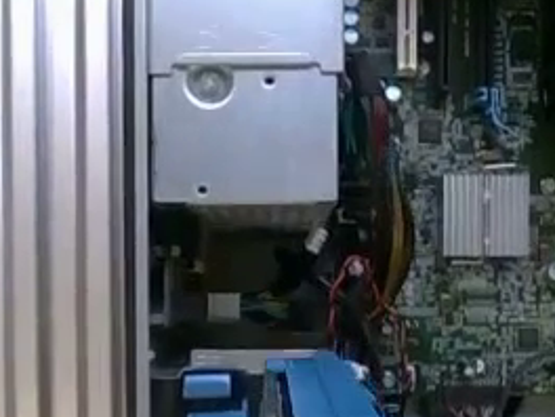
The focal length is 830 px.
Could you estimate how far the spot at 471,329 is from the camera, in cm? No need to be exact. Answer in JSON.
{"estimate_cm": 42}
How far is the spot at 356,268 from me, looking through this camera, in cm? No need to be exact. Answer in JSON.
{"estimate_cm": 39}
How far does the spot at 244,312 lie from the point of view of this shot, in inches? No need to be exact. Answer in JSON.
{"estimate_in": 14}
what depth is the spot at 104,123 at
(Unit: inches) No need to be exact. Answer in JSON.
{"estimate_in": 18}
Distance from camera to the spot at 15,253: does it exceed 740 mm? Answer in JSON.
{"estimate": false}
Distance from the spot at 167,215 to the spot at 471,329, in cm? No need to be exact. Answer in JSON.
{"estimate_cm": 19}
